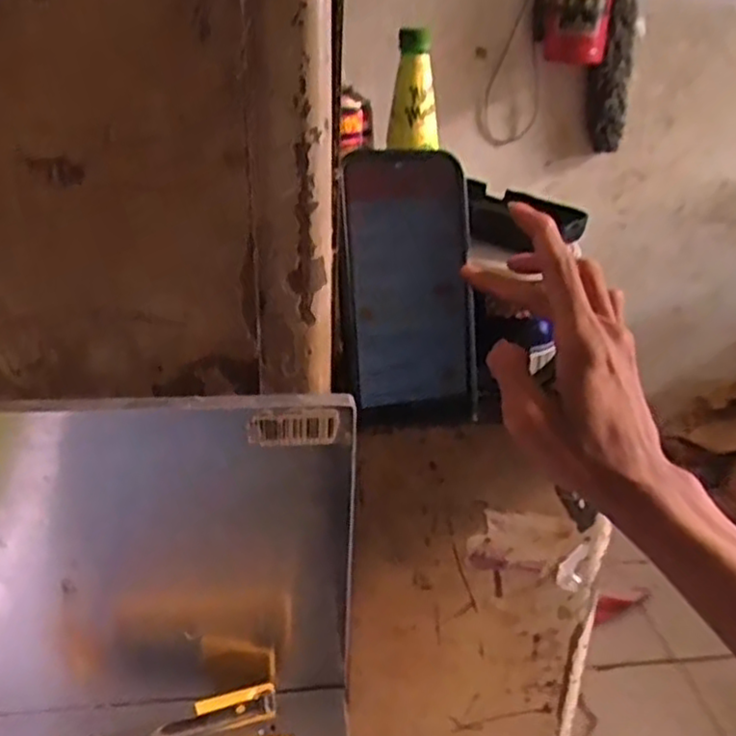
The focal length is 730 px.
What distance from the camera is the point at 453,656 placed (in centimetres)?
48.0

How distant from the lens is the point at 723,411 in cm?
210.3

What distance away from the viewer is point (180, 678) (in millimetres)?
395

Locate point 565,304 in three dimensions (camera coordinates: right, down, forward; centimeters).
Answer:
(10.0, -3.2, 36.7)

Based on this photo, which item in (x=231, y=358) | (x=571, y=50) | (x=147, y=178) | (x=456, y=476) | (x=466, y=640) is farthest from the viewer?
(x=571, y=50)

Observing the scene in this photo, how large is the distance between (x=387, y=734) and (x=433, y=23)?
153.4cm

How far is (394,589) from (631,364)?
196mm

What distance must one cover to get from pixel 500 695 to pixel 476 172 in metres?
1.56

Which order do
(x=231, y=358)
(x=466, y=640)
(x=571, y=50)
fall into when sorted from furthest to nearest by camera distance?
(x=571, y=50) > (x=466, y=640) > (x=231, y=358)

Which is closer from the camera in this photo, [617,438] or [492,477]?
[617,438]

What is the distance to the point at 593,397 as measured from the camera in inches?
14.08

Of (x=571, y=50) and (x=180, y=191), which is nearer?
(x=180, y=191)

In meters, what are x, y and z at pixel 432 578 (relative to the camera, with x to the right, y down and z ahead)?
(0.040, 0.130, 0.450)

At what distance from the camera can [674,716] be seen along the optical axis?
3.967 ft

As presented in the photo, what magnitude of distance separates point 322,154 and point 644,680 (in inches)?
51.45

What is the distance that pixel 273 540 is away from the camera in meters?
0.42

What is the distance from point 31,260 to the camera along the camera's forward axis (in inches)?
12.47

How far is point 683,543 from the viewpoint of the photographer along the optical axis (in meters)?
0.35

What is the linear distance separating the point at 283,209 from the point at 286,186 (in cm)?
1.0

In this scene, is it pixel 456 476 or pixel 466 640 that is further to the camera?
pixel 466 640

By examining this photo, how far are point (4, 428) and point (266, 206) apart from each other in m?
0.15

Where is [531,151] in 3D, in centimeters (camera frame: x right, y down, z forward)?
(41.8, -55.4, 186.2)

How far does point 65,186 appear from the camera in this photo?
30.5 cm
